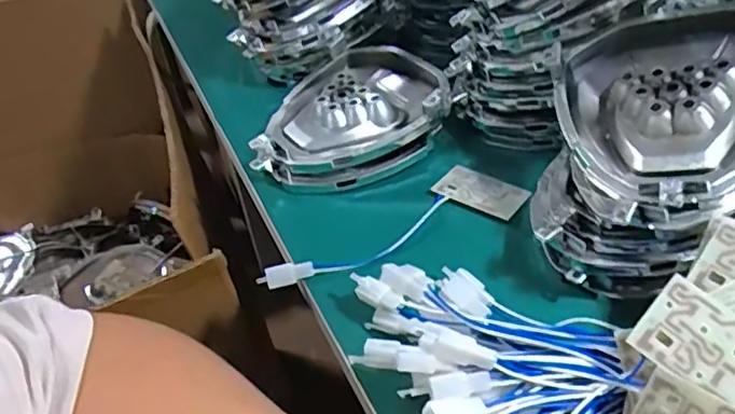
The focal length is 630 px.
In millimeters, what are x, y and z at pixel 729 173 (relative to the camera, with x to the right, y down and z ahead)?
(181, -17, 315)

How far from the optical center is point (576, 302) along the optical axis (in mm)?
375

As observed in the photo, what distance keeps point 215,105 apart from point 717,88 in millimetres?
445

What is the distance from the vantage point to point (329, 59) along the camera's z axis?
0.552 m

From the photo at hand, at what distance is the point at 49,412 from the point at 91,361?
0.078 ft

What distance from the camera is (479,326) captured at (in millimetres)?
332

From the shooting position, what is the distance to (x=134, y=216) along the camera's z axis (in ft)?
3.152

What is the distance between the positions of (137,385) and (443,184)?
263 millimetres

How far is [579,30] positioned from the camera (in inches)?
16.72

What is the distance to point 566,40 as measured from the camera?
0.428m

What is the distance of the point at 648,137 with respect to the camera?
13.65 inches

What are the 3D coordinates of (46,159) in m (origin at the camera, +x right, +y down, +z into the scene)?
(-0.544, -0.081, 1.069)

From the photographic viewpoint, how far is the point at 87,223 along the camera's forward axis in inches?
36.91

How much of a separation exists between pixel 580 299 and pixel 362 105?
0.208 meters

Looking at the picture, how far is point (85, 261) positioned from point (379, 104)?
57.8cm

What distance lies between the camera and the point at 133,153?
3.342 feet

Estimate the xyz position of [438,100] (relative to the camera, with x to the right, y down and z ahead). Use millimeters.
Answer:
(49, -74, 440)

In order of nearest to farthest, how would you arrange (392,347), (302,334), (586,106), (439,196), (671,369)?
(671,369)
(392,347)
(586,106)
(439,196)
(302,334)

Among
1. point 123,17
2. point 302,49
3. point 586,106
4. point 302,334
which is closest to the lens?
point 586,106

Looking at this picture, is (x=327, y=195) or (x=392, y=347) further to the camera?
(x=327, y=195)

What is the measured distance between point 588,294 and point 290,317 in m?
0.951

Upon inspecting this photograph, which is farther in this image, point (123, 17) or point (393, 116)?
point (123, 17)

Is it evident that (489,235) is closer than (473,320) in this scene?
No
